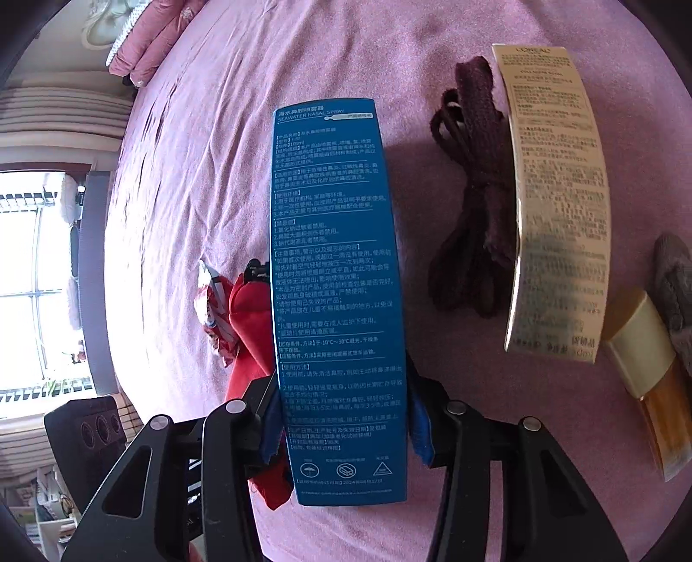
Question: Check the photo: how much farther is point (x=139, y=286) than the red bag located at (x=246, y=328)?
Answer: 0.302 m

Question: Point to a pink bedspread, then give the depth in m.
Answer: (x=216, y=129), 0.242 m

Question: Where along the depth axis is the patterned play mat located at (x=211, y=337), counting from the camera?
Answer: There isn't a patterned play mat in this view.

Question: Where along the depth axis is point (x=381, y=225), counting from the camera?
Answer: 0.091 m

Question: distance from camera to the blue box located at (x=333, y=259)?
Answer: 0.091 m

